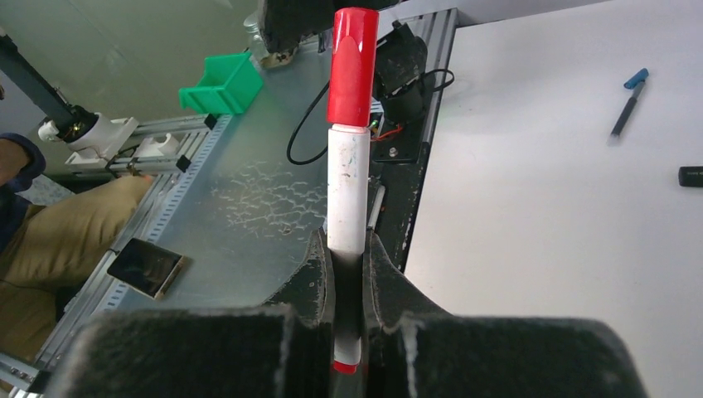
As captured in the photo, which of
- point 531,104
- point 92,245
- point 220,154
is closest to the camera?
point 531,104

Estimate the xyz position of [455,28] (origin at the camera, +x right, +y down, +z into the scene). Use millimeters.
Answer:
(199, -336, 700)

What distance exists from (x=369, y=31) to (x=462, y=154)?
44.0 cm

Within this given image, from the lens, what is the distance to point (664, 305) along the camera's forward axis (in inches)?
12.62

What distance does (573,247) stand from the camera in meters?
0.38

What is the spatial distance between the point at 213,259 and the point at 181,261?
2.29 inches

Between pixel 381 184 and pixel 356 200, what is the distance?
16.63 inches

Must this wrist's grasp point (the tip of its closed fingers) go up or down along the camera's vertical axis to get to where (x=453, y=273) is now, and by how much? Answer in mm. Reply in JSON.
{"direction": "down", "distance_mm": 68}

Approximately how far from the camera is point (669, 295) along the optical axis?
323 millimetres

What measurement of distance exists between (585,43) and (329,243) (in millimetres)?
615

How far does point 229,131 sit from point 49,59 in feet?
3.84

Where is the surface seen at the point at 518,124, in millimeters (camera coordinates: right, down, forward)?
(230, -104, 499)

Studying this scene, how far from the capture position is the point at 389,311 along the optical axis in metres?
0.07

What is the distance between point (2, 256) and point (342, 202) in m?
1.10

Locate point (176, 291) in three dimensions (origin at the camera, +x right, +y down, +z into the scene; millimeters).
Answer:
(-277, 143, 551)

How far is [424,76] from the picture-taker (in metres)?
0.61

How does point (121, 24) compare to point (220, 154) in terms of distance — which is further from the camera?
point (121, 24)

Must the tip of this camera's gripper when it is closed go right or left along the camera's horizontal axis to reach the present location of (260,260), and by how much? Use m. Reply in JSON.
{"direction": "left", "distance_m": 0.136}

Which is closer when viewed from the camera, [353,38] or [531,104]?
[353,38]

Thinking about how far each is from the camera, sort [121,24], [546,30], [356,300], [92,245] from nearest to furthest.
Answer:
1. [356,300]
2. [546,30]
3. [92,245]
4. [121,24]

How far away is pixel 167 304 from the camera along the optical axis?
0.54 metres

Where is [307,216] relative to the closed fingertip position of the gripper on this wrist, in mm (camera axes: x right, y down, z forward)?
(-69, 10, 390)

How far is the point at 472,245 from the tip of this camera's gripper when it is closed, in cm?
30.9

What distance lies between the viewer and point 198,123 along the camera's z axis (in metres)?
0.80

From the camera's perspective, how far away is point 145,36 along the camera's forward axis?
1243 millimetres

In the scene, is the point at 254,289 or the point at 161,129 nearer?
the point at 254,289

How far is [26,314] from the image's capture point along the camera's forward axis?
2.619ft
